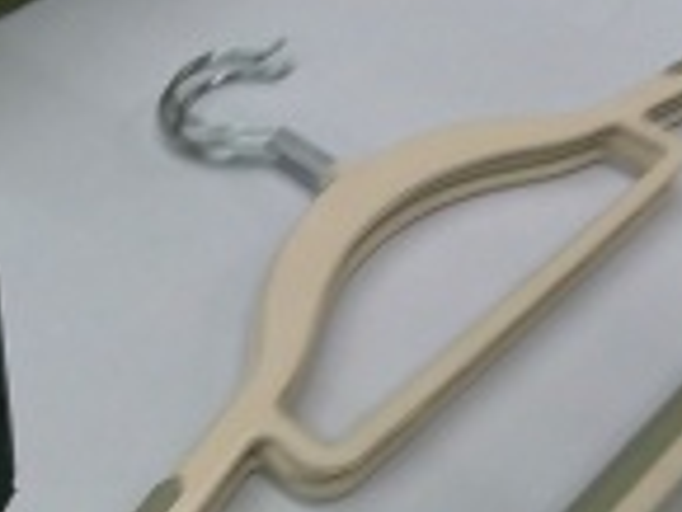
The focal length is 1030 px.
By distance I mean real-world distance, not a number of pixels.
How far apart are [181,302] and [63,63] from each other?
0.131m

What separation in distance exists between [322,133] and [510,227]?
75 mm

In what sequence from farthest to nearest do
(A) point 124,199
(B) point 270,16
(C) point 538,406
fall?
(B) point 270,16, (A) point 124,199, (C) point 538,406

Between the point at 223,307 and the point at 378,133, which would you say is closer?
the point at 223,307

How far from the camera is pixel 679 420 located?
25.3 cm

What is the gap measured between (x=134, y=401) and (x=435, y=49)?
0.174m

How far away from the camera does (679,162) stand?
12.16 inches

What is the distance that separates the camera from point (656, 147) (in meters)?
0.316

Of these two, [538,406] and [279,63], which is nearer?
[538,406]

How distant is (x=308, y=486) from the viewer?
248mm

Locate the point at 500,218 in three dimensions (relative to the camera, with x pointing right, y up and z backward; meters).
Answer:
(0.048, 0.011, -0.308)

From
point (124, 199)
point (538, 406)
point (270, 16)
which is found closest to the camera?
point (538, 406)

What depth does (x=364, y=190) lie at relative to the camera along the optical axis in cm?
30.9

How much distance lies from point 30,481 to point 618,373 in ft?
0.501

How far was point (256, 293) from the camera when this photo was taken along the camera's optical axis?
29.4 centimetres

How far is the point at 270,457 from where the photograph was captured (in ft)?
0.833

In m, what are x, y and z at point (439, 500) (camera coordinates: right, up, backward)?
(0.023, -0.058, -0.245)

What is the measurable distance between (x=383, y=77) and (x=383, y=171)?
59 mm

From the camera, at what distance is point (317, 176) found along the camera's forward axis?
32.2 centimetres

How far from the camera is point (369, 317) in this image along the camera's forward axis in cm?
28.4

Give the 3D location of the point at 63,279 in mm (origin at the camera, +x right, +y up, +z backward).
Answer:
(-82, -7, -302)

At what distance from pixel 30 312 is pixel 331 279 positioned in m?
0.088

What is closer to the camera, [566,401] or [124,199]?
[566,401]
